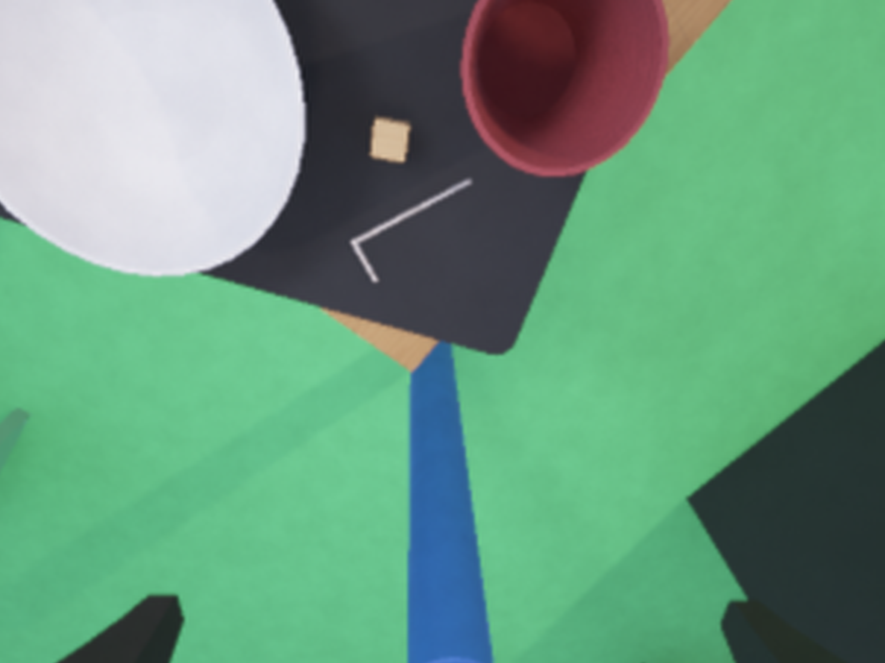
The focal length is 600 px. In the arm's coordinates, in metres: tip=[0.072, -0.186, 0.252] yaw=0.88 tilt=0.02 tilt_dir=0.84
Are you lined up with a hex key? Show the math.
Hex key: at (400, 218)
Spot straight below the gripper: (426, 226)
Error right in the image ~ -0.017 m
Error up in the image ~ 0.004 m
Image right, in the arm's axes = (cos(yaw), sin(yaw)) = (cos(0.88), sin(0.88)) = (0.637, 0.771)
Image up, in the arm's axes = (-sin(yaw), cos(yaw)) = (-0.771, 0.637)
Move = error right * image right + error up * image up = -0.017 * (0.637, 0.771) + 0.004 * (-0.771, 0.637) = (-0.014, -0.011) m
New position = tip + move = (0.072, -0.186) + (-0.014, -0.011) = (0.058, -0.197) m
Distance to move = sqrt((-0.014)**2 + (-0.011)**2) = 0.018 m
Lined up (within 0.02 m)? 0.018 < 0.02, so yes
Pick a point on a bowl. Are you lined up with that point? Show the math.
Bowl: at (106, 63)
Spot straight below the gripper: (426, 226)
Error right in the image ~ -0.174 m
Error up in the image ~ 0.082 m
Image right, in the arm's axes = (cos(yaw), sin(yaw)) = (cos(0.88), sin(0.88)) = (0.637, 0.771)
Image up, in the arm's axes = (-sin(yaw), cos(yaw)) = (-0.771, 0.637)
Move = error right * image right + error up * image up = -0.174 * (0.637, 0.771) + 0.082 * (-0.771, 0.637) = (-0.174, -0.082) m
New position = tip + move = (0.072, -0.186) + (-0.174, -0.082) = (-0.102, -0.268) m
Distance to move = sqrt((-0.174)**2 + (-0.082)**2) = 0.192 m
Lined up (within 0.02 m)? 0.192 >= 0.02, so no
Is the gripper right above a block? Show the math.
Block: at (391, 139)
Spot straight below the gripper: (426, 226)
Error right in the image ~ -0.021 m
Error up in the image ~ 0.051 m
Image right, in the arm's axes = (cos(yaw), sin(yaw)) = (cos(0.88), sin(0.88)) = (0.637, 0.771)
Image up, in the arm's axes = (-sin(yaw), cos(yaw)) = (-0.771, 0.637)
Move = error right * image right + error up * image up = -0.021 * (0.637, 0.771) + 0.051 * (-0.771, 0.637) = (-0.053, 0.016) m
New position = tip + move = (0.072, -0.186) + (-0.053, 0.016) = (0.019, -0.170) m
Distance to move = sqrt((-0.053)**2 + 0.016**2) = 0.055 m
Lined up (within 0.02 m)? 0.055 >= 0.02, so no
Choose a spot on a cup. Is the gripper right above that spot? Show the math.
Cup: at (567, 54)
Spot straight below the gripper: (426, 226)
Error right in the image ~ 0.075 m
Error up in the image ~ 0.094 m
Image right, in the arm's axes = (cos(yaw), sin(yaw)) = (cos(0.88), sin(0.88)) = (0.637, 0.771)
Image up, in the arm's axes = (-sin(yaw), cos(yaw)) = (-0.771, 0.637)
Move = error right * image right + error up * image up = 0.075 * (0.637, 0.771) + 0.094 * (-0.771, 0.637) = (-0.025, 0.118) m
New position = tip + move = (0.072, -0.186) + (-0.025, 0.118) = (0.047, -0.068) m
Distance to move = sqrt((-0.025)**2 + 0.118**2) = 0.121 m
Lined up (within 0.02 m)? 0.121 >= 0.02, so no
